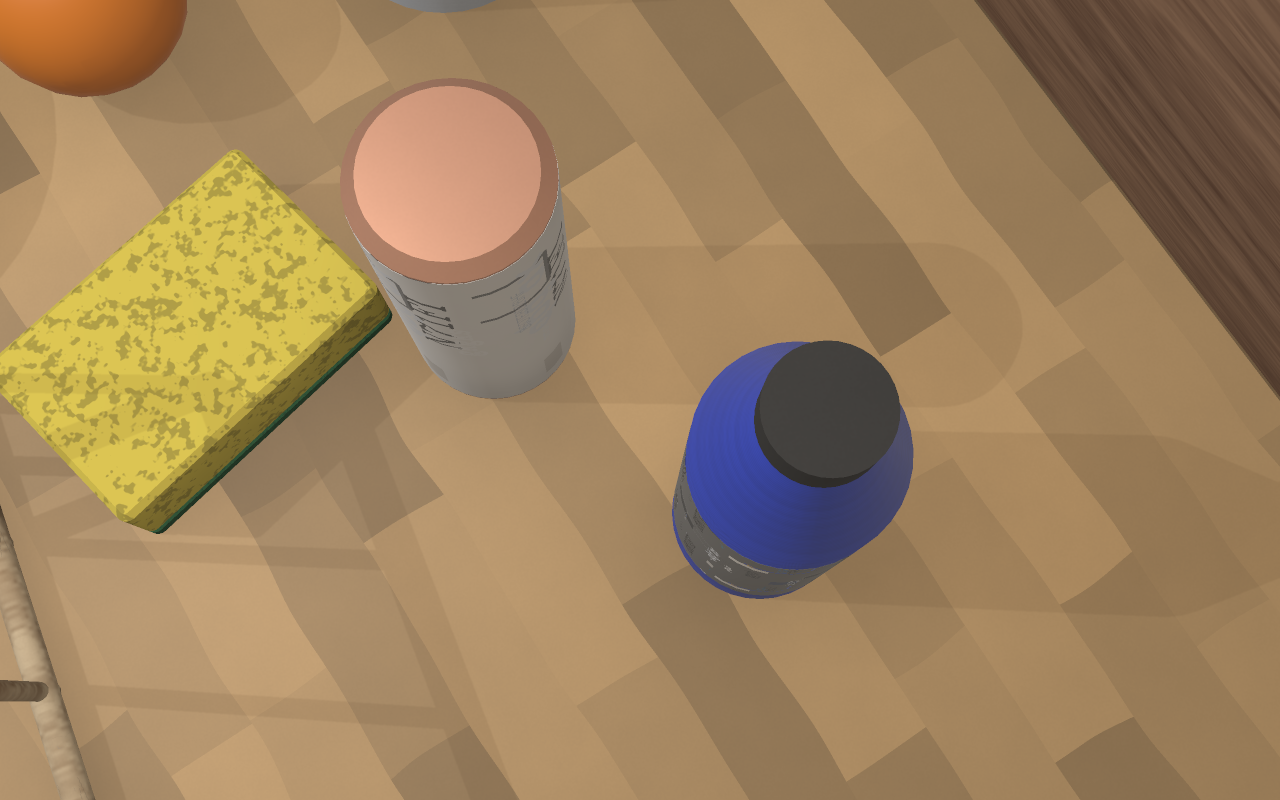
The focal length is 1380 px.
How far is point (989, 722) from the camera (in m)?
0.44
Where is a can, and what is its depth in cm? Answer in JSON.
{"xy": [465, 231], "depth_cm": 32.9}
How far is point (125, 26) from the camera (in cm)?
43.5
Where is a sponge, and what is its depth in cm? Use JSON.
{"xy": [191, 344], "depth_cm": 42.6}
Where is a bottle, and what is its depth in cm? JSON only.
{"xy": [790, 467], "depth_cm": 29.4}
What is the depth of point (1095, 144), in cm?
54.3
